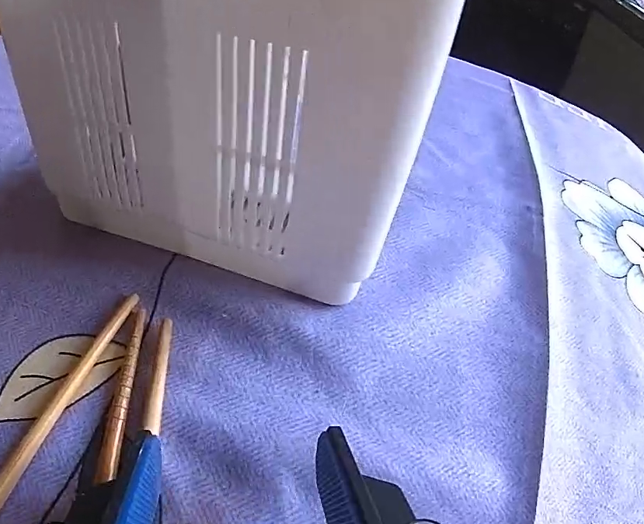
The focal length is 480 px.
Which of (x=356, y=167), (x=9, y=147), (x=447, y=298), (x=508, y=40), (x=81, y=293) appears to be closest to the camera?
(x=356, y=167)

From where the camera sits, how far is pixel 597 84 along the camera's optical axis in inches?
29.44

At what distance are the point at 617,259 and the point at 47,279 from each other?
0.286 m

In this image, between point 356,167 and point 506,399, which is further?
point 506,399

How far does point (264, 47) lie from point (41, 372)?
12.4 cm

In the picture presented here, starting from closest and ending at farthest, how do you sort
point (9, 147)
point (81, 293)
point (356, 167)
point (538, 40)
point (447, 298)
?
point (356, 167) < point (81, 293) < point (447, 298) < point (9, 147) < point (538, 40)

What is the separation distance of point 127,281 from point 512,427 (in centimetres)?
15.3

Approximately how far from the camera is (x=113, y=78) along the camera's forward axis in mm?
125

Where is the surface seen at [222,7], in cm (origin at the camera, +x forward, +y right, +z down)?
(10.2, -2.1, -6.2)

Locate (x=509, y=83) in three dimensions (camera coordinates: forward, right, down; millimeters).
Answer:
(369, 165, -154)

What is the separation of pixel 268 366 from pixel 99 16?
0.400ft

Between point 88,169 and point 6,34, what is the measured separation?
0.197 ft

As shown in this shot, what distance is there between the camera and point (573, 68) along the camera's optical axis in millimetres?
809

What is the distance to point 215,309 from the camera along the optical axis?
0.167 m

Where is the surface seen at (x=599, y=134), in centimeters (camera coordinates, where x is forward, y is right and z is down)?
(35.1, 24.0, -11.4)

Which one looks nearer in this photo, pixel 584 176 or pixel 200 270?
pixel 200 270

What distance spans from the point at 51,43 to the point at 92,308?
95 millimetres

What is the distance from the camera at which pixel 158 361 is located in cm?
14.7

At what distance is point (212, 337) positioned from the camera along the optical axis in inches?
6.32

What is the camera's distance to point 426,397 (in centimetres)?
16.0

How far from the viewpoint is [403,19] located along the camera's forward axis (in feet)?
0.310

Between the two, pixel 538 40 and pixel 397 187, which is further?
pixel 538 40

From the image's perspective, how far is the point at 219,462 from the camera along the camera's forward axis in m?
0.131
